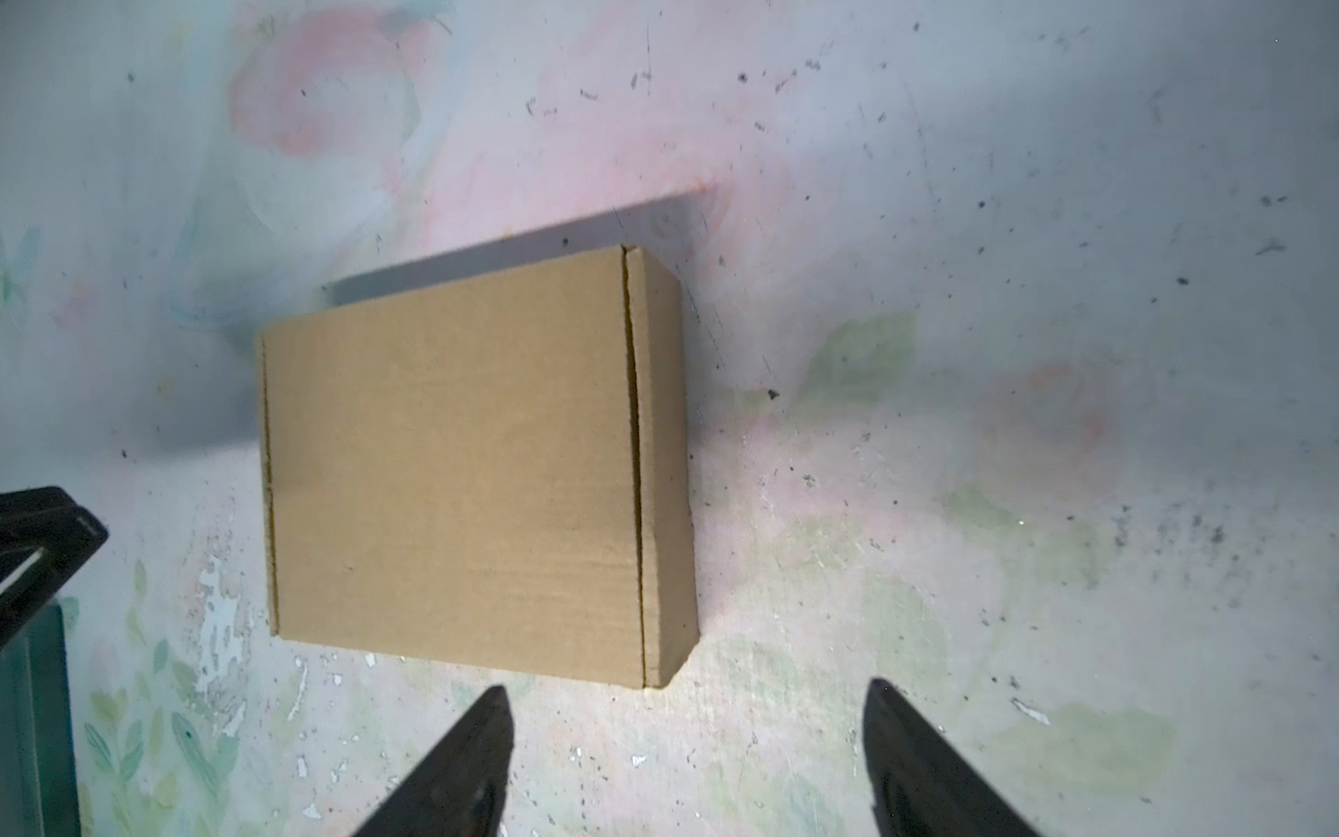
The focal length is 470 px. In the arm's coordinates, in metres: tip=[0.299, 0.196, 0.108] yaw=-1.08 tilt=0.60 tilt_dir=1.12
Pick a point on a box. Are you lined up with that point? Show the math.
Box: at (476, 413)
Spot straight below the gripper: (769, 576)
Offset right in the picture: about -0.103 m
Offset up in the picture: about 0.060 m
Picture right, in the arm's axes = (cos(yaw), sin(yaw)) = (cos(-1.08), sin(-1.08)) = (0.471, -0.882)
Picture up, in the arm's axes = (-sin(yaw), cos(yaw)) = (0.882, 0.471)
Move = offset right * picture right + offset up * picture up = -0.103 * (0.471, -0.882) + 0.060 * (0.882, 0.471) = (0.004, 0.119) m
Goal = tip + move = (0.299, 0.196) + (0.004, 0.119) = (0.303, 0.315) m
Length of the move = sqrt(0.004^2 + 0.119^2) = 0.119 m
Lined up (within 0.02 m)? 0.119 >= 0.02, so no
